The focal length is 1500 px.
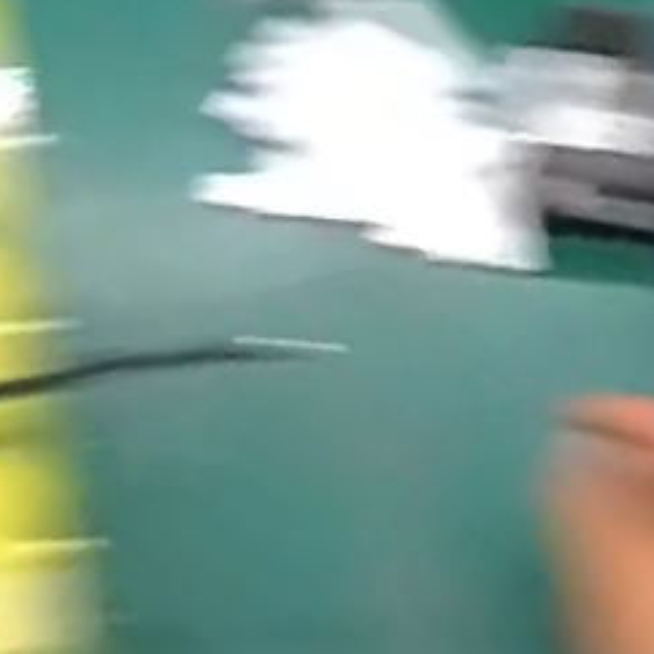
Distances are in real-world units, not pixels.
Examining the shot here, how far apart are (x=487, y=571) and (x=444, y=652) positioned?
0.03 m

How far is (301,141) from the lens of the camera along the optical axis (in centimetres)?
62.1

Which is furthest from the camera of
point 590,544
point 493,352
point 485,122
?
point 485,122

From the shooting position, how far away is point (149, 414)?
52.3 cm

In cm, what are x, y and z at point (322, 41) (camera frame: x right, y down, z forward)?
(-0.2, -12.4, 64.8)

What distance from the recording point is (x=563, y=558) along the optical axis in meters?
0.50

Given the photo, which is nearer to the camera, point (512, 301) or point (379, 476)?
point (379, 476)

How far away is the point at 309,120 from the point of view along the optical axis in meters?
0.62

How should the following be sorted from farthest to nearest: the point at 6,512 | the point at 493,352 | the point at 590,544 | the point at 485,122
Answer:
the point at 485,122 → the point at 493,352 → the point at 590,544 → the point at 6,512

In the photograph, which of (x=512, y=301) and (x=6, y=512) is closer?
(x=6, y=512)

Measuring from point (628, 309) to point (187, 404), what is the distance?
0.560ft

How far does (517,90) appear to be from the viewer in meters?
0.63

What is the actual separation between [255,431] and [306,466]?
21 mm

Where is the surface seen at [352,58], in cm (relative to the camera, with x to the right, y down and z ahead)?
(1.1, -11.5, 63.9)

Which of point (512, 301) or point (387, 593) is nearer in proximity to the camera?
point (387, 593)

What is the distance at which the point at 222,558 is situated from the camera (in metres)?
0.52

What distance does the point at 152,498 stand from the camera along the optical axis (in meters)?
0.52

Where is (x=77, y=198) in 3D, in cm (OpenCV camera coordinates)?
(-10.5, -5.4, 62.4)

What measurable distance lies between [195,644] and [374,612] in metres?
0.06

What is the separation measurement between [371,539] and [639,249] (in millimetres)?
174

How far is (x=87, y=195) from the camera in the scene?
2.046 feet

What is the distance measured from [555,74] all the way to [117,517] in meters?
0.27

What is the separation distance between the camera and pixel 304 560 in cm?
51.5
